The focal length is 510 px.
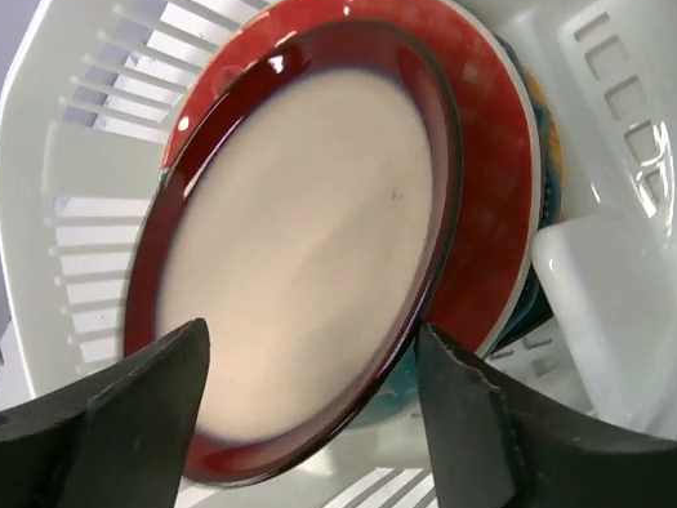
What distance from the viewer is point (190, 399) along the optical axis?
13.3cm

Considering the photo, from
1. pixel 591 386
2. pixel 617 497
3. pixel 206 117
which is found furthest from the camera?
pixel 206 117

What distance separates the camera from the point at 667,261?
223 mm

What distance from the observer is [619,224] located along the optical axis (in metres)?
0.216

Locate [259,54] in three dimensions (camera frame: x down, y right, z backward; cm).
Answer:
(-9.7, -3.8, -25.0)

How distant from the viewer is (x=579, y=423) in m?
0.076

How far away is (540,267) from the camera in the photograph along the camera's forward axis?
0.545ft

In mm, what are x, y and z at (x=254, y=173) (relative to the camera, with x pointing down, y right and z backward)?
(-39, -40, -246)

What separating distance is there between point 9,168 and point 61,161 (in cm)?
3.2

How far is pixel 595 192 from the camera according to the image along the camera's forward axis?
0.241m

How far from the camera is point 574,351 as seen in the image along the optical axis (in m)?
0.157

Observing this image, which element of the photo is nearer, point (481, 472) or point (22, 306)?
point (481, 472)

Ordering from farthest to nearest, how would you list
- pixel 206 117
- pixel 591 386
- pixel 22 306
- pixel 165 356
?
pixel 22 306, pixel 206 117, pixel 591 386, pixel 165 356

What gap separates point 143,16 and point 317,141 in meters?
0.148

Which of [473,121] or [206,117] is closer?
[473,121]

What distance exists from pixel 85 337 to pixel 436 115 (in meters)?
0.297

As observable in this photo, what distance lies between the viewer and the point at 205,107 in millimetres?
272

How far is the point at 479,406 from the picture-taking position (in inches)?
3.62

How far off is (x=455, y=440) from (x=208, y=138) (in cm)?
21.1

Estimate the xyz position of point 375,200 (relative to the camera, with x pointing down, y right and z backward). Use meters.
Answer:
(-0.020, 0.014, -0.194)

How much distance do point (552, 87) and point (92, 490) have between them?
0.255 metres

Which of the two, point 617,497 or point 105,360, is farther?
point 105,360

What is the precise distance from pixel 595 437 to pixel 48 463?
7.5 cm
